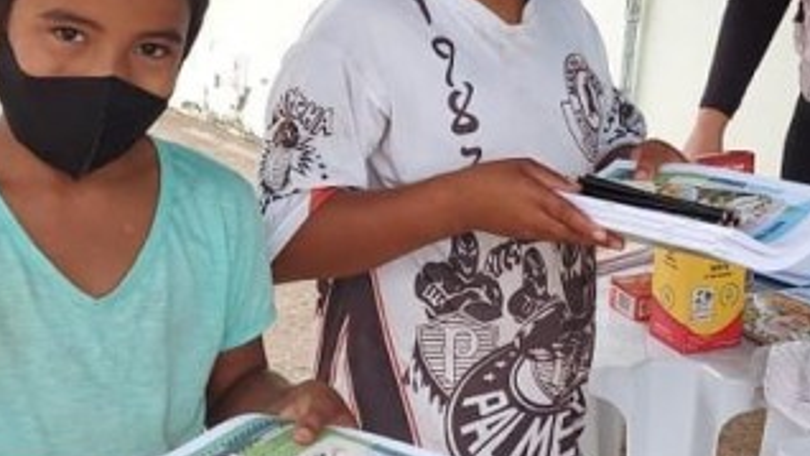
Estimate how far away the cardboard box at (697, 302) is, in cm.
204.1
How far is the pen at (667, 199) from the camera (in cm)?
152.9
